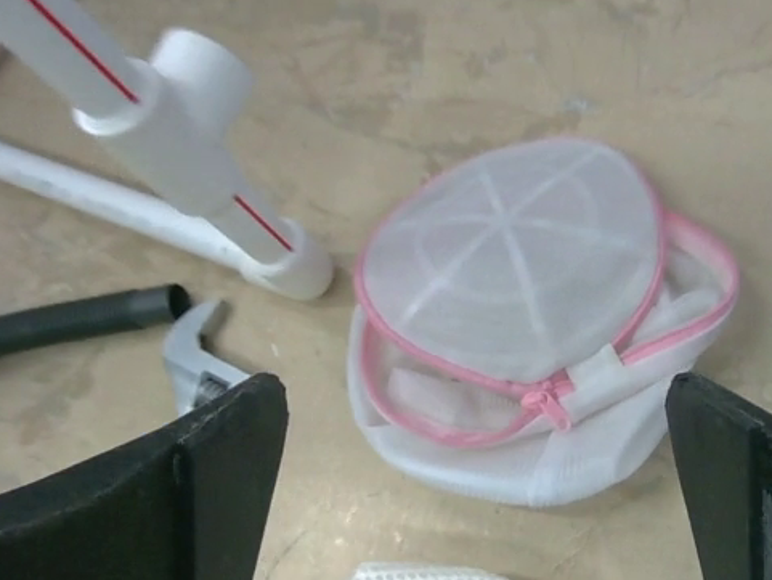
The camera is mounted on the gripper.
the pink-trimmed laundry bag located at (548, 291) depth (from camera) ... 324 millimetres.
fingers to the black corrugated hose located at (132, 310) forward along the gripper's axis ... 173 millimetres.
the pink-trimmed laundry bag located at (548, 291) left/right of gripper ... Right.
